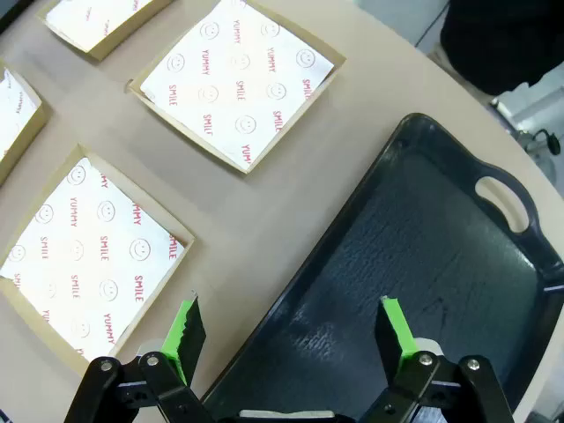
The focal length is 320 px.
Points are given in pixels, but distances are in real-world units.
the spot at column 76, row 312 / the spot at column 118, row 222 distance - 0.082 m
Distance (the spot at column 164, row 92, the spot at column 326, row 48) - 0.155 m
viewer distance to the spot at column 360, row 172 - 0.268 m
